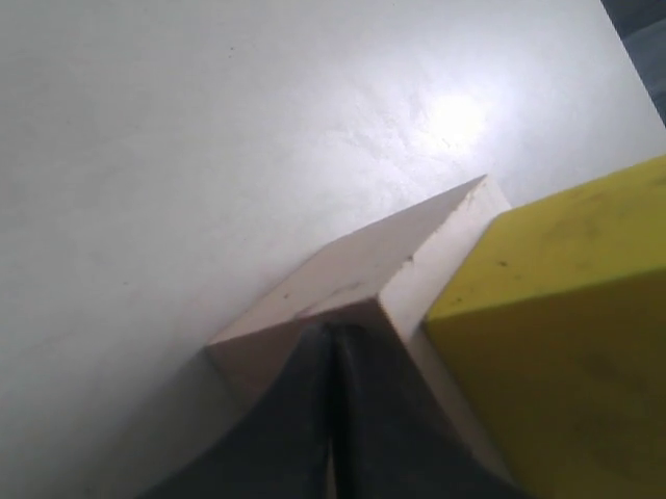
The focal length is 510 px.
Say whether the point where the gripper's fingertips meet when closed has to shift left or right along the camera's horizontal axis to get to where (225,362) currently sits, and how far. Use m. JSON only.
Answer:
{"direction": "left", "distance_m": 0.036}

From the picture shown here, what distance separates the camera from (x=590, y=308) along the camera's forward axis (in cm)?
9.0

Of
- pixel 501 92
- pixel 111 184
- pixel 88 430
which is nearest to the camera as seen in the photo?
pixel 88 430

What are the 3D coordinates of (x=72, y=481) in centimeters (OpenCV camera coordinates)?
(-6.8, 6.7, 13.6)

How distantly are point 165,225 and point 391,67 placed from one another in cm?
18.5

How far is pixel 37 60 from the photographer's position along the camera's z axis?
0.165 metres

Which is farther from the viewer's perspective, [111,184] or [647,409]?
[111,184]

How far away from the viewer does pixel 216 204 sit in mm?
193

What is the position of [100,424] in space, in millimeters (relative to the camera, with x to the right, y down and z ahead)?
(-64, 55, 144)

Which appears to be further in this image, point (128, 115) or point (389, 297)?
point (128, 115)

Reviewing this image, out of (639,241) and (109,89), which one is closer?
(639,241)

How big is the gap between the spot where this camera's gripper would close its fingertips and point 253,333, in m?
0.035

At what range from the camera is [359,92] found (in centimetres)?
27.7

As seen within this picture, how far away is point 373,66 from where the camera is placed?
29.3cm

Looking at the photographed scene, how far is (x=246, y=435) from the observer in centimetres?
7.3

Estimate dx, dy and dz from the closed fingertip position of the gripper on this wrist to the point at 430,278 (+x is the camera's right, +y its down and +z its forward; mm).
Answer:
(22, -19, 4)

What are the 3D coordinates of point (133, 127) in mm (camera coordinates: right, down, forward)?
(-69, -35, 181)

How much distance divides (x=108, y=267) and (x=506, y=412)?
0.120m

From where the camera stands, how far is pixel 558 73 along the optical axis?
1.654 feet

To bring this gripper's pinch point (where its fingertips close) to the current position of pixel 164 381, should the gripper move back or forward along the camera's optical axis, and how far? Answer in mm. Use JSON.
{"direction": "forward", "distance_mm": 40}

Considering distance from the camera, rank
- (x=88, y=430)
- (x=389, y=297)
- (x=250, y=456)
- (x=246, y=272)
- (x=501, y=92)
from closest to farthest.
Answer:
1. (x=250, y=456)
2. (x=389, y=297)
3. (x=88, y=430)
4. (x=246, y=272)
5. (x=501, y=92)

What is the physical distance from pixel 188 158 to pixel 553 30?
18.80 inches

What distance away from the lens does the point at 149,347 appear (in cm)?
16.0

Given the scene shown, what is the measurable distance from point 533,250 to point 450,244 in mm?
23

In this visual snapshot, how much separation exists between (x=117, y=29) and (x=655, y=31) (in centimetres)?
269.9

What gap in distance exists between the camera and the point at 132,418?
15.0cm

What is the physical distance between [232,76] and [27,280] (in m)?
0.117
